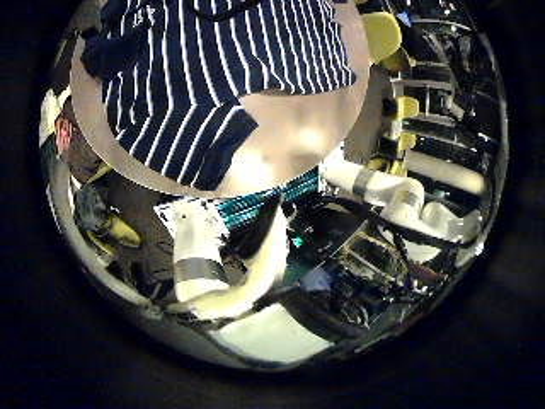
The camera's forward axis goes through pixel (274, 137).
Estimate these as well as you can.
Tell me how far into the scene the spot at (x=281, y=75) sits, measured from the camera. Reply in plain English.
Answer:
Roughly 21.8 centimetres.
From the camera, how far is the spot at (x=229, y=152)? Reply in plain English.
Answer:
18.6 centimetres from the camera.
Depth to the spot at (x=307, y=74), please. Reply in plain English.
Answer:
24.4 centimetres.
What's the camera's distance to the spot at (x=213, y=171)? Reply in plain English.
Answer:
Maybe 16.9 centimetres.
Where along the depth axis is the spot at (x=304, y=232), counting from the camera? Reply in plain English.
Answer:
Depth: 27.1 centimetres.
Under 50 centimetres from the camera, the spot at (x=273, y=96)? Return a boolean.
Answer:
true
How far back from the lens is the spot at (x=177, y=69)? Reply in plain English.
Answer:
That's 13.4 centimetres.
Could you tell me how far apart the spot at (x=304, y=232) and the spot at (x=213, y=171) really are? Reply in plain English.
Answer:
26.6 centimetres
